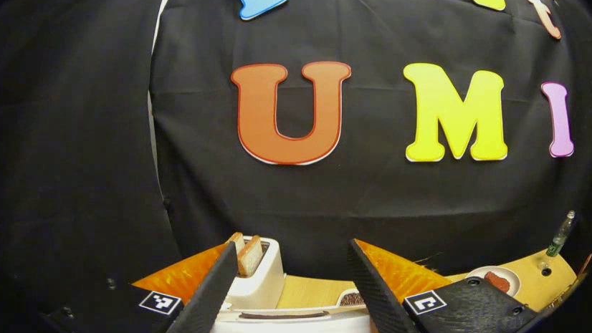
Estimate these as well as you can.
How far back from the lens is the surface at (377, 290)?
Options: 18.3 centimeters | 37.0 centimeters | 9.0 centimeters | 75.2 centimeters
9.0 centimeters
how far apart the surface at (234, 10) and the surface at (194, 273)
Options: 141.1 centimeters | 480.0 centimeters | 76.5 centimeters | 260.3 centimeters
76.5 centimeters
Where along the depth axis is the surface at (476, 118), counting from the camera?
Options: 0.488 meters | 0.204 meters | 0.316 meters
0.488 meters
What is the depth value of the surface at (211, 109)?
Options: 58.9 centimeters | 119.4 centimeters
58.9 centimeters
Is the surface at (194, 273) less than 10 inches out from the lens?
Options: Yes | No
Yes
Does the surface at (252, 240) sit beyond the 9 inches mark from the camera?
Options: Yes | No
Yes
